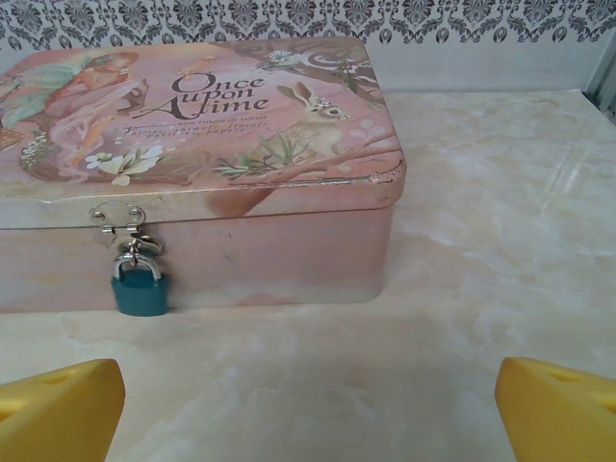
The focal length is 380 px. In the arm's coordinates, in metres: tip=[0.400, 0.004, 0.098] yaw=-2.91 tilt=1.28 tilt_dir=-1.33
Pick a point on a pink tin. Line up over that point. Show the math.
Pink tin: pixel (192, 173)
Where the gripper would land: below the picture
Error right in the picture ≈ -0.049 m
Error up in the picture ≈ 0.091 m
Picture right, in the arm's axes = (cos(yaw), sin(yaw)) = (cos(-2.91), sin(-2.91)) = (-0.973, -0.230)
Picture up, in the arm's axes = (-sin(yaw), cos(yaw)) = (0.230, -0.973)
Move = error right × picture right + error up × picture up = -0.049 × (-0.973, -0.230) + 0.091 × (0.230, -0.973) = (0.069, -0.077) m
New position = tip + move = (0.400, 0.004) + (0.069, -0.077) = (0.469, -0.073) m
Distance to move = √(0.069² + (-0.077)²) = 0.103 m
Lined up to begin with (within 0.02 m)? 0.103 ≥ 0.02, so no
